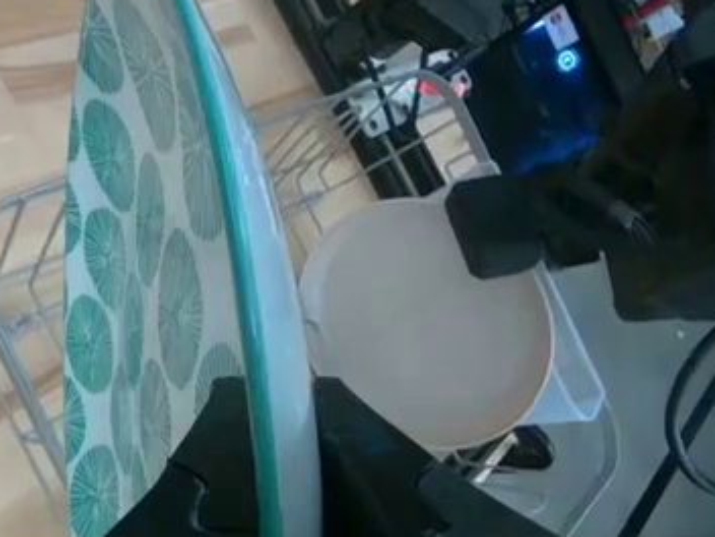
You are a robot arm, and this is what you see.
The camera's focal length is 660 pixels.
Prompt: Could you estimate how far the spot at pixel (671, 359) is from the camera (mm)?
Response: Approx. 2856 millimeters.

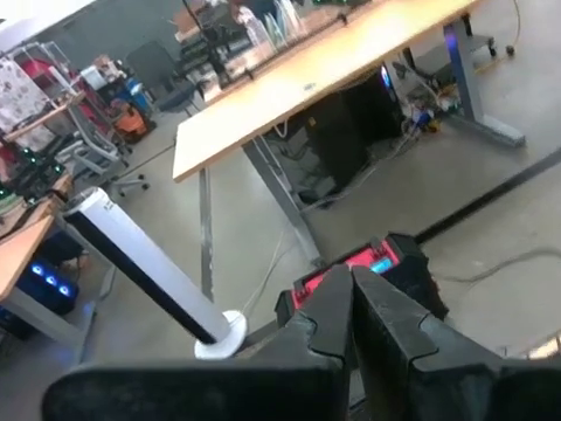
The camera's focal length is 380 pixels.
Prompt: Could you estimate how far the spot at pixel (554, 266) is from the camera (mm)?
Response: Approx. 1285 millimeters.

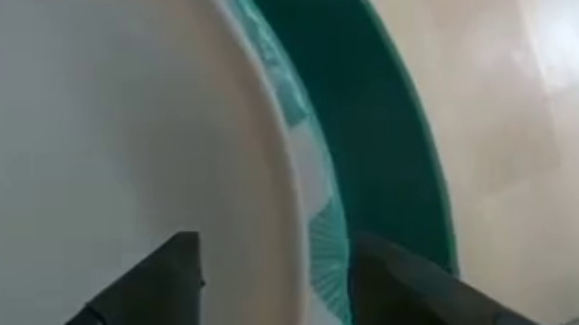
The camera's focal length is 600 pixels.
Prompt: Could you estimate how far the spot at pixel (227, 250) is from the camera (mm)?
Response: Approx. 136 millimeters.

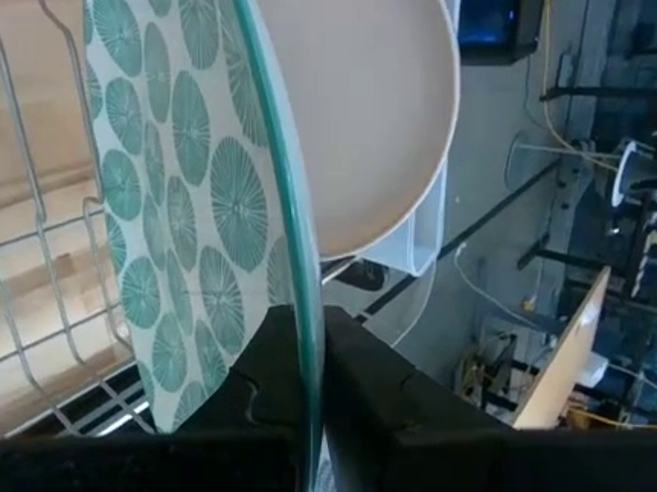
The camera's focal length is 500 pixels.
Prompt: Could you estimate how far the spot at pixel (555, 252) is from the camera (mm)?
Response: Approx. 4264 millimeters.

